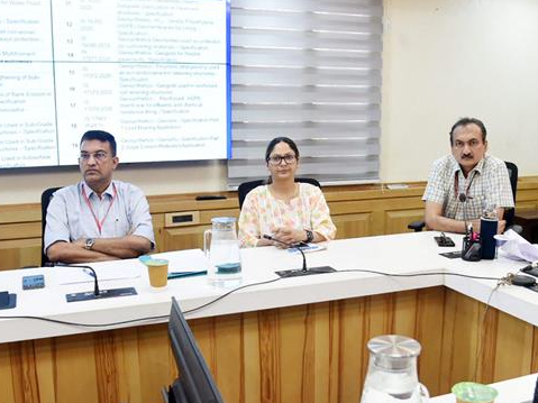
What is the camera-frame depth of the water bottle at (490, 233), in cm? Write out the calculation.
Edges: (490, 207), (486, 259)
Actual size across the line of sight ≈ 20.7 cm
Apparent size = √((490 − 486)² + (259 − 207)²) = 52 px
Focal length ≈ 550 px
Distance from the camera = focal length × actual size / apparent size = 550 × 20.7 / 52 = 218.9 cm
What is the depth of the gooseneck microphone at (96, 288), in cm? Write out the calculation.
Edges: (65, 297), (136, 290)
Actual size across the line of sight ≈ 22.4 cm
Apparent size = √((136 − 65)² + (297 − 290)²) = 71 px
Distance from the camera = focal length × actual size / apparent size = 550 × 22.4 / 71 = 173.5 cm
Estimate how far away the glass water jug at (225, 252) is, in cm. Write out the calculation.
Edges: (219, 217), (226, 288)
Actual size across the line of sight ≈ 24.8 cm
Apparent size = √((226 − 219)² + (288 − 217)²) = 71 px
Distance from the camera = focal length × actual size / apparent size = 550 × 24.8 / 71 = 192.1 cm
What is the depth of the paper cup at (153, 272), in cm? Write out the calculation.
Edges: (154, 256), (154, 288)
Actual size across the line of sight ≈ 10.3 cm
Apparent size = 288 − 256 = 32 px
Distance from the camera = focal length × actual size / apparent size = 550 × 10.3 / 32 = 177.0 cm
